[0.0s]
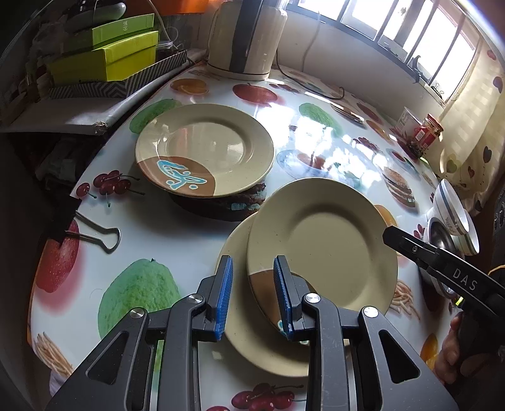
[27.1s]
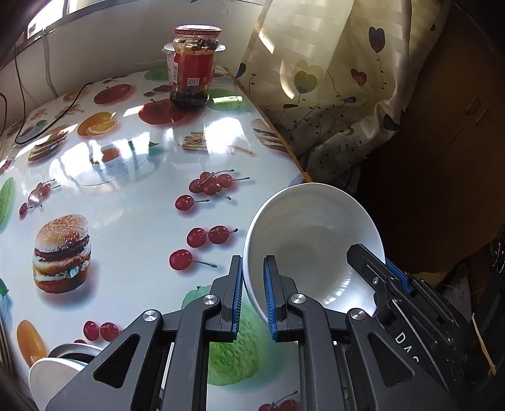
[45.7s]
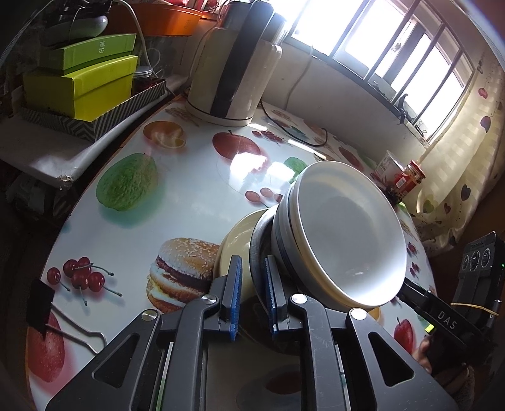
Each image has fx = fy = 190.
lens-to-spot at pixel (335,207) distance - 151 millimeters
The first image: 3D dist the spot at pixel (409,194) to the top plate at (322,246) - 272 millimeters
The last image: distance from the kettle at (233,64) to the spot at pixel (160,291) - 312 millimeters
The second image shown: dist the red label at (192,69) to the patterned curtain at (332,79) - 304 millimeters
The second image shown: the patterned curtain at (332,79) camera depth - 330 millimeters
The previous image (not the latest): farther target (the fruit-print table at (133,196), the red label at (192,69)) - the red label
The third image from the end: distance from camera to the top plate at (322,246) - 147 millimeters
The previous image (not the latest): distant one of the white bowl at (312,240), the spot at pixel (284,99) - the spot at pixel (284,99)
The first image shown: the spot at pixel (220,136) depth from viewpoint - 206 millimeters
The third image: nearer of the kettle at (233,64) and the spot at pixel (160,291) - the spot at pixel (160,291)
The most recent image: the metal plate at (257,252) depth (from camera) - 122 millimeters
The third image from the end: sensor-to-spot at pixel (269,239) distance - 134 millimeters
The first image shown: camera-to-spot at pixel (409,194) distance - 269 millimeters
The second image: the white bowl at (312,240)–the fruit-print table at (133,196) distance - 178 millimeters
